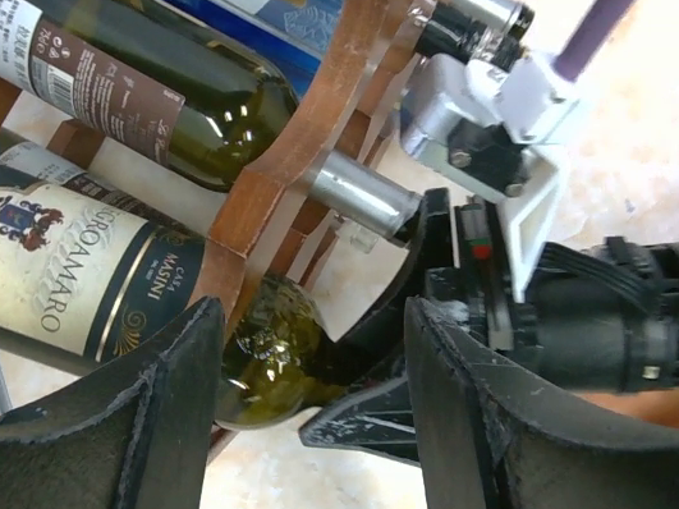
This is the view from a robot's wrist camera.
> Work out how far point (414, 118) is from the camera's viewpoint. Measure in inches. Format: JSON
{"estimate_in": 6.8}
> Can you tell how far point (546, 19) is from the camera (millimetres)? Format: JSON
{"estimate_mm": 449}
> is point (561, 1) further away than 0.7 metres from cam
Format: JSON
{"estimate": false}
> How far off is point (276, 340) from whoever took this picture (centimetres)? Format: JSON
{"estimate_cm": 23.8}
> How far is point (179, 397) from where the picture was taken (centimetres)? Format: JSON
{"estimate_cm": 10.1}
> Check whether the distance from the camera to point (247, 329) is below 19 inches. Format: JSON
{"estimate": true}
